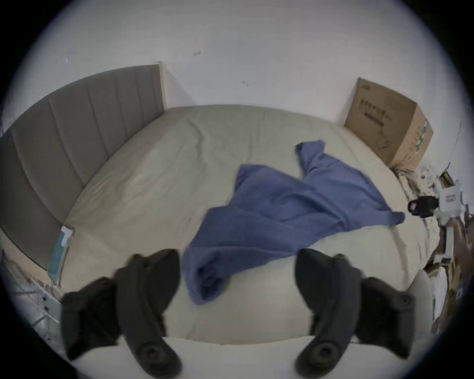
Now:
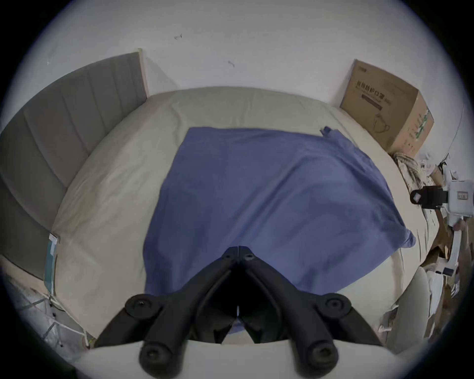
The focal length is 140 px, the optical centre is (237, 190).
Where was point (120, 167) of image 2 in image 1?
[146, 171]
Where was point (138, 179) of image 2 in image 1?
[167, 183]
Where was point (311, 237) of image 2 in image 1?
[321, 236]
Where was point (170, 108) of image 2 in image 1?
[190, 123]
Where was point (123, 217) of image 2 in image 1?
[152, 215]
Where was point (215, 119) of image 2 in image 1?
[233, 136]
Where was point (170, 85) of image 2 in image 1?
[187, 100]
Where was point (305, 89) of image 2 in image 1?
[312, 109]
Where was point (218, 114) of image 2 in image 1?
[236, 131]
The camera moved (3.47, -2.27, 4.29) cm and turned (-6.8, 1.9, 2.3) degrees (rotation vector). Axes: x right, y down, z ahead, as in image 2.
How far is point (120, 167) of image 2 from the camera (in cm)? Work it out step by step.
Match in image 1: (146, 171)
Lens distortion: too large to triangulate
Depth ≈ 27.9 cm
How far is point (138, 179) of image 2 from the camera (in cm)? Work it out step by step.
Match in image 1: (167, 183)
Lens distortion: too large to triangulate
Depth ≈ 25.7 cm
